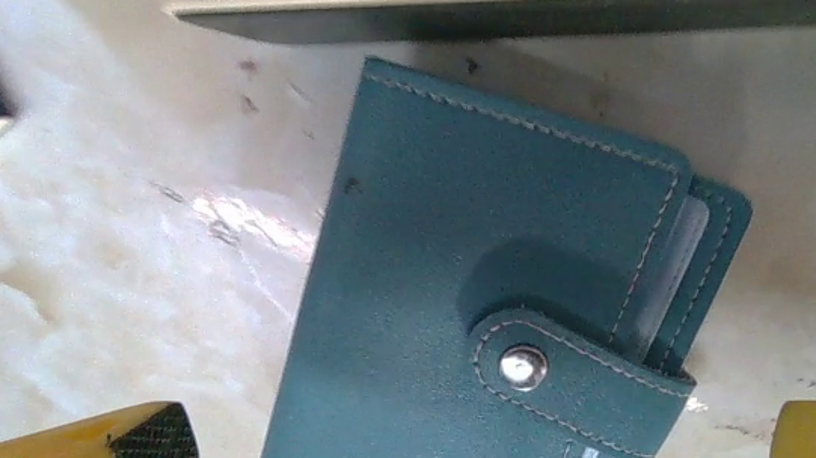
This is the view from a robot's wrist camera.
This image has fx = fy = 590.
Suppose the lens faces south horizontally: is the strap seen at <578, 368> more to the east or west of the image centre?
West

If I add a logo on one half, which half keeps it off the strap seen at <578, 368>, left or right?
Left

